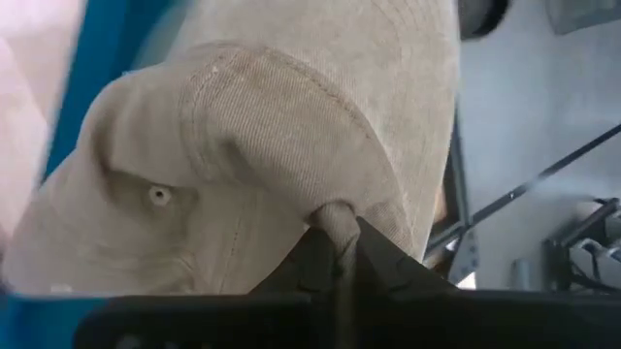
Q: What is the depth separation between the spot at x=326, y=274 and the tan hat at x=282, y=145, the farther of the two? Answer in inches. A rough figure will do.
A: 1
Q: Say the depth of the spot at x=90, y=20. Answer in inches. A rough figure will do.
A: 7
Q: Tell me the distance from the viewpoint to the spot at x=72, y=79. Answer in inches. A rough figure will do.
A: 7
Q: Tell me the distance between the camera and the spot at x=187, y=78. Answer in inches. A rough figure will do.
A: 4
